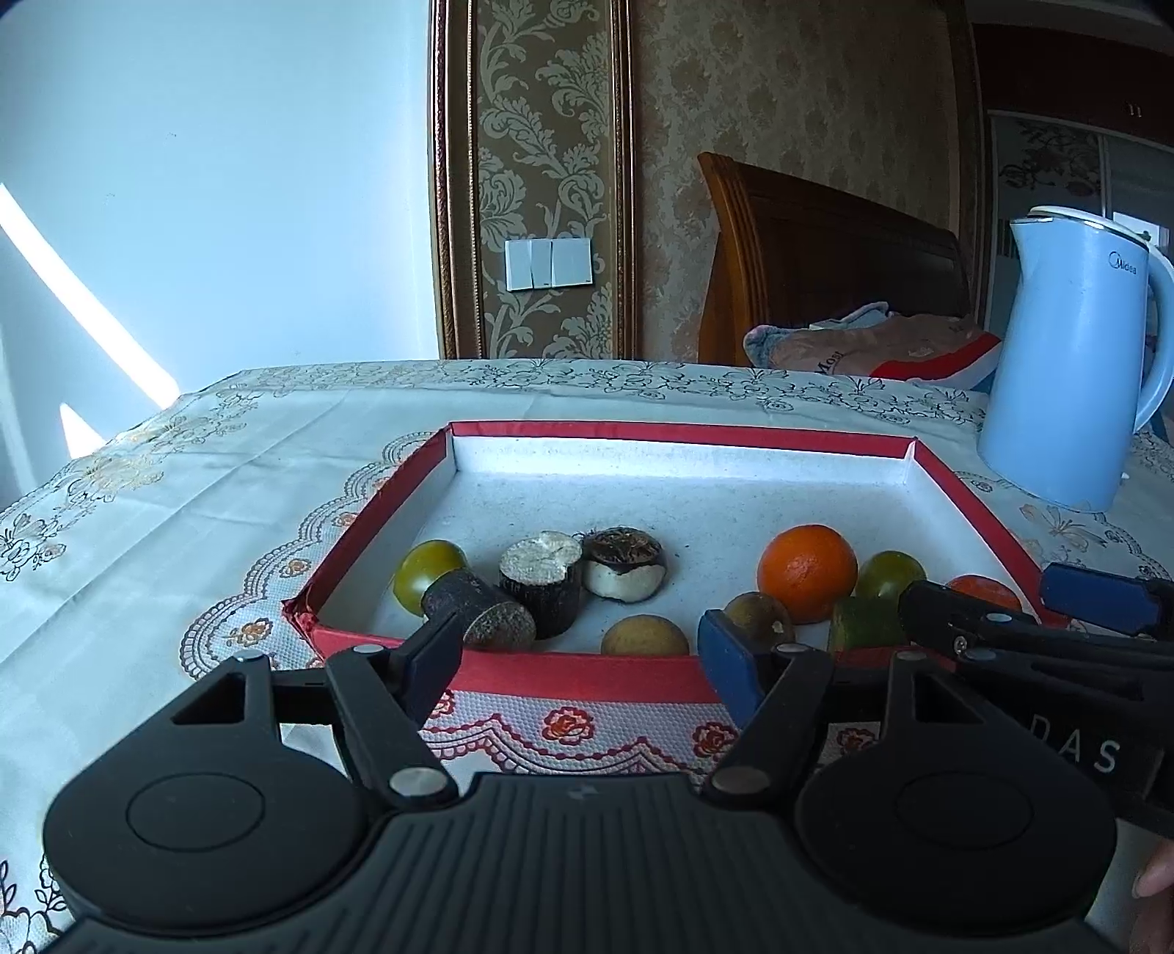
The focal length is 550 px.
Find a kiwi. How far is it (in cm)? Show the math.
Pixel: (646, 634)
Edges: (604, 635), (684, 635)
Apparent span = 684 - 604 = 80 px
True span ≈ 2.8 cm
Distance = focal length * true span / apparent span = 550 * 2.8 / 80 = 19.2 cm
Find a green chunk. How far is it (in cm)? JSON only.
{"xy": [862, 621], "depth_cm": 17.8}
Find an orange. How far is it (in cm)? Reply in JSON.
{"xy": [808, 564], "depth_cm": 20.3}
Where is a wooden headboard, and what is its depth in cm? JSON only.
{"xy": [805, 253], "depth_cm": 123.1}
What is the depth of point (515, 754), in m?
0.170
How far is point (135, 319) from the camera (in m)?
0.624
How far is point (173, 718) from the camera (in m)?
0.064
